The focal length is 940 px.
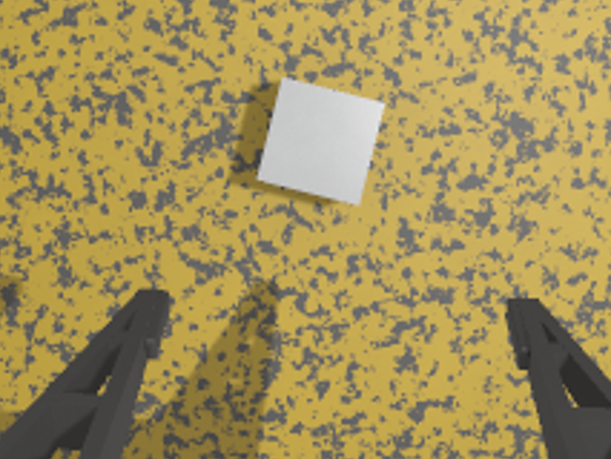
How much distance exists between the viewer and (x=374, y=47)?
1.134 feet

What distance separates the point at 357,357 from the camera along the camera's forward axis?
0.36m

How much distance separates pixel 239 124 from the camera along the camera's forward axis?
350mm

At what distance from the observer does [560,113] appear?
13.73 inches

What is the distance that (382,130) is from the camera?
1.148 feet

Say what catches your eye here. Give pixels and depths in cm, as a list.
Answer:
- cube (319, 142): 31.5 cm
